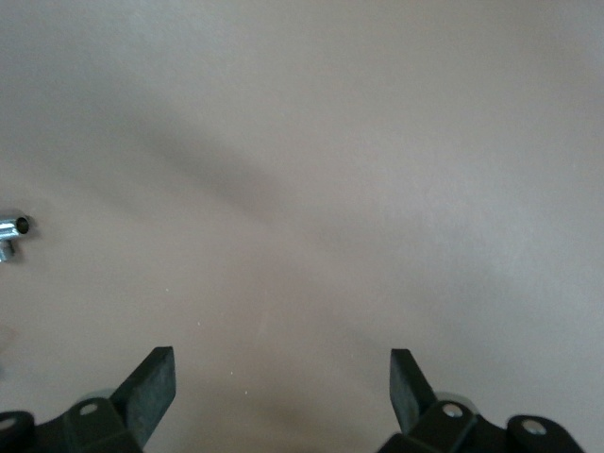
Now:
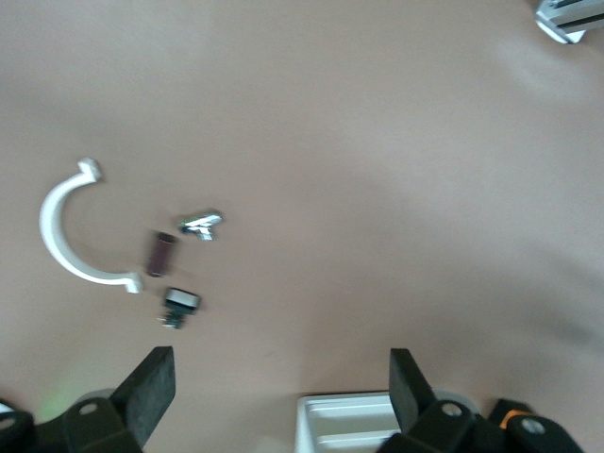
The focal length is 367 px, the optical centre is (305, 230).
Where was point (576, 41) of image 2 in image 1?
out of view
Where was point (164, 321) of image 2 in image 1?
out of view
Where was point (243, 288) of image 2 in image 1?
[64, 353]
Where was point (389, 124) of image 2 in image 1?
[345, 111]
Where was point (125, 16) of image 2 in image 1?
out of view
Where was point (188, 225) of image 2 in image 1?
out of view
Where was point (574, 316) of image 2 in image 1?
out of view
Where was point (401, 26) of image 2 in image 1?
out of view
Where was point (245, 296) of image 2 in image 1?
[68, 368]
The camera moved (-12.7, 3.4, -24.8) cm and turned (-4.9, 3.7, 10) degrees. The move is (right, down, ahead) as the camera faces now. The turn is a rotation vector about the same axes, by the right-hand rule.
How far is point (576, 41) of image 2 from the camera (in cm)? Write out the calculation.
In image 1: out of view, so can't triangulate
Depth by eye ~ 51.8 cm
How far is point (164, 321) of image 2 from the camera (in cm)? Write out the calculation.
In image 1: out of view, so can't triangulate
Depth by eye ~ 57.5 cm
